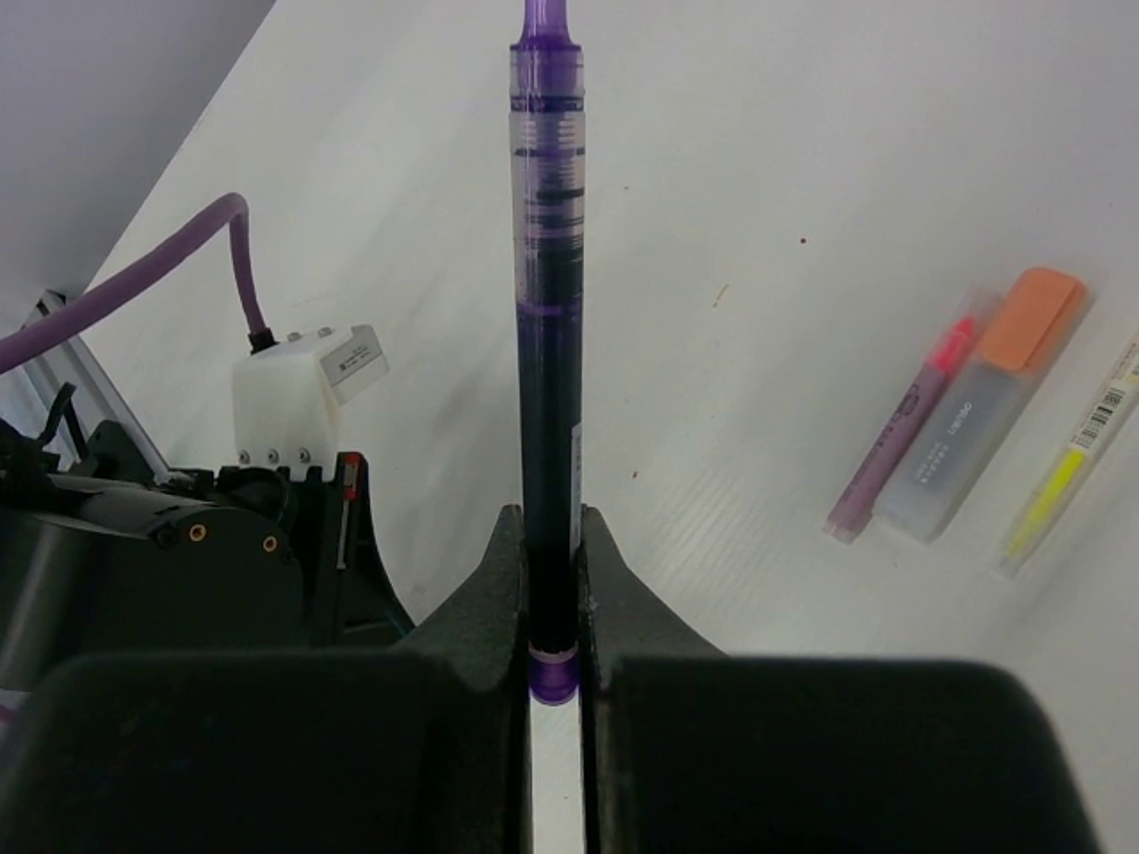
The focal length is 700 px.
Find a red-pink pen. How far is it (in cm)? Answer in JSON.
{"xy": [903, 426], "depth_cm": 28.2}
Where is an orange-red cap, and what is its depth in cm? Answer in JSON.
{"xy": [1033, 317], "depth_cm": 26.3}
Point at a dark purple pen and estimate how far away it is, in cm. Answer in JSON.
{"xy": [545, 267], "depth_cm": 9.1}
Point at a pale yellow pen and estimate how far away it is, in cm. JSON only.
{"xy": [1068, 459], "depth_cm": 25.7}
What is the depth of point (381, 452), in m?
0.416
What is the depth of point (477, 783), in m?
0.054
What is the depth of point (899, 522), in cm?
27.8
